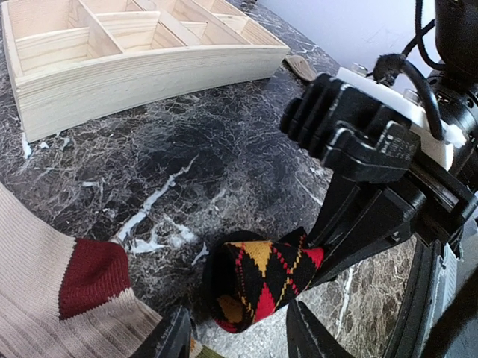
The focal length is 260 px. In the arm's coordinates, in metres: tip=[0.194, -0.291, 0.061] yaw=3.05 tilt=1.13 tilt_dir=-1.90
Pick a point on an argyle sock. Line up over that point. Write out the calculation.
Argyle sock: at (255, 275)
Where the gripper would land: (197, 325)
Gap right in the image ≈ 0.014 m
Gap up in the image ≈ 0.021 m
Image right, in the arm's axes = (cos(yaw), sin(yaw)) = (cos(3.05), sin(3.05)) = (-0.996, 0.091)
Image up, in the arm's axes = (-sin(yaw), cos(yaw)) = (-0.091, -0.996)
Move = gap right * image right + gap up * image up = 0.014 * (-0.996, 0.091) + 0.021 * (-0.091, -0.996) = (-0.016, -0.020) m
Goal = tip + move = (0.194, -0.291) + (-0.016, -0.020) = (0.178, -0.311) m
Distance to move = sqrt((-0.016)^2 + (-0.020)^2) = 0.026 m
Lined up before moving (within 0.02 m)? 0.026 >= 0.02, so no
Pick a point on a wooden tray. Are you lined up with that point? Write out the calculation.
Wooden tray: at (93, 42)
Where the gripper would land: (197, 325)
Gap right in the image ≈ -0.127 m
Gap up in the image ≈ 0.191 m
Image right, in the arm's axes = (cos(yaw), sin(yaw)) = (cos(3.05), sin(3.05)) = (-0.996, 0.091)
Image up, in the arm's axes = (-sin(yaw), cos(yaw)) = (-0.091, -0.996)
Move = gap right * image right + gap up * image up = -0.127 * (-0.996, 0.091) + 0.191 * (-0.091, -0.996) = (0.109, -0.202) m
Goal = tip + move = (0.194, -0.291) + (0.109, -0.202) = (0.303, -0.493) m
Distance to move = sqrt(0.109^2 + (-0.202)^2) = 0.230 m
Lined up (within 0.02 m)? 0.230 >= 0.02, so no
